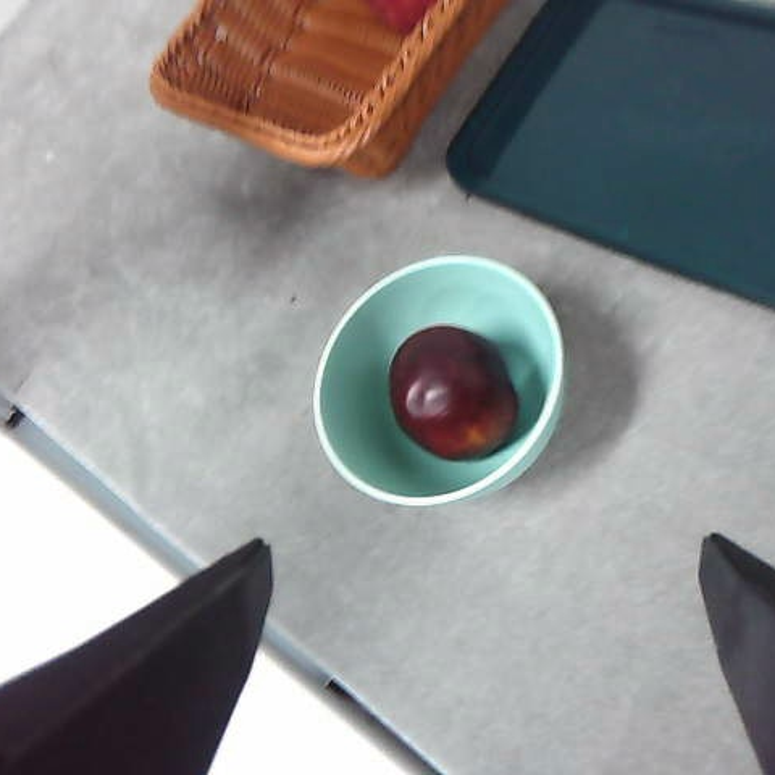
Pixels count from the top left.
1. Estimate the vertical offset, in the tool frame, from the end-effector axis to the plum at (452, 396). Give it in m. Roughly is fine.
down by 0.05 m
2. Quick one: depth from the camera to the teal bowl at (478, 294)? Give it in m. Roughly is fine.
0.36 m
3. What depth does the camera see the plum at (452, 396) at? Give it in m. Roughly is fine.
0.32 m
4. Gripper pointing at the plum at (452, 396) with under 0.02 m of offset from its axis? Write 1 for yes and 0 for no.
0
